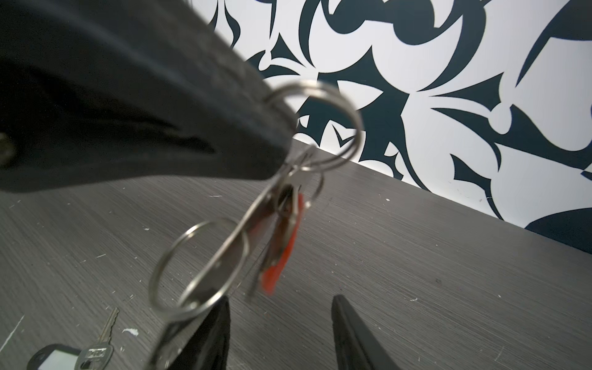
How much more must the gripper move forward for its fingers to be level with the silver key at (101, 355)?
The silver key at (101, 355) is 4.3 cm ahead.

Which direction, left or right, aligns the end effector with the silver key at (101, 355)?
left

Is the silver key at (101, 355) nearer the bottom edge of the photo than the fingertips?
Yes.

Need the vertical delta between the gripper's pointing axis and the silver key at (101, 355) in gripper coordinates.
Looks like 13.0 cm down.

